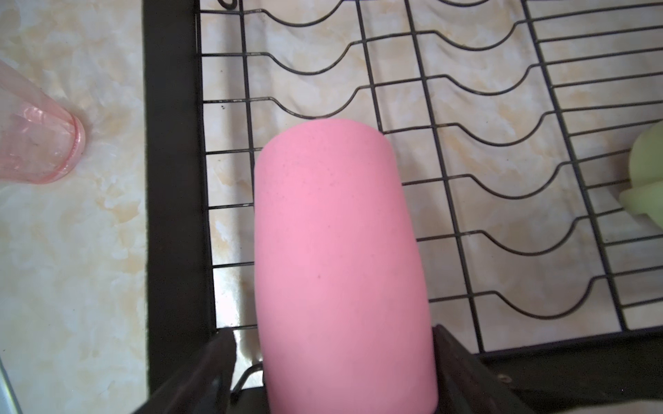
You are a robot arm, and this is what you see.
(1) Question for the scene: gripper goes 0.02 m ahead in its facing direction — is the black dish rack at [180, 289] still beyond it? (yes/no)
Solution: Yes.
(2) Left or right: where is the black dish rack relative to the jaws? Tell me briefly.
Solution: The black dish rack? left.
(3) Lining up with the solid pink cup at [342, 304] — what's the left/right and up/down move for the gripper? Answer in a sentence.
Solution: 0.005 m to the right and 0.024 m up should do it.
(4) camera to the solid pink cup at [342, 304] distance pls
Tell me briefly.
Solution: Somewhere near 0.079 m.
